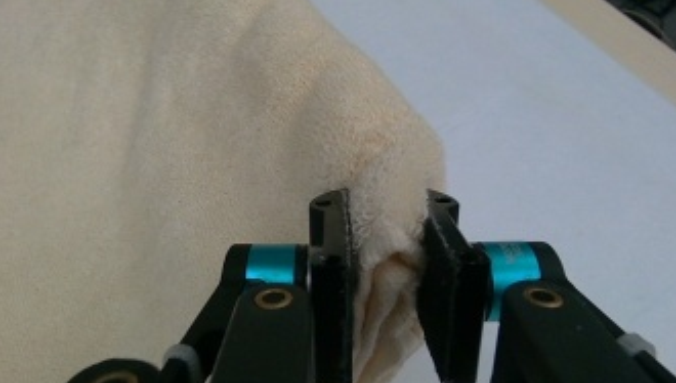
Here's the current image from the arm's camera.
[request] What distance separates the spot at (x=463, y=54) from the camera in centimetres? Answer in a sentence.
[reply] Along the camera's viewing axis, the spot at (x=463, y=54) is 28.8cm out.
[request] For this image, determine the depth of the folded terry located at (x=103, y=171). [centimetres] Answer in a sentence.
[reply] The camera is separated from the folded terry located at (x=103, y=171) by 20.5cm.
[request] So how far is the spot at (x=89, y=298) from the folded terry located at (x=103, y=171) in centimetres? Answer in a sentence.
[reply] In the real scene, the spot at (x=89, y=298) and the folded terry located at (x=103, y=171) are separated by 6.0cm, point to point.
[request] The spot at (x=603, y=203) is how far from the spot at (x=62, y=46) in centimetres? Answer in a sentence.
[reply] The direct distance between the spot at (x=62, y=46) and the spot at (x=603, y=203) works out to 30.0cm.
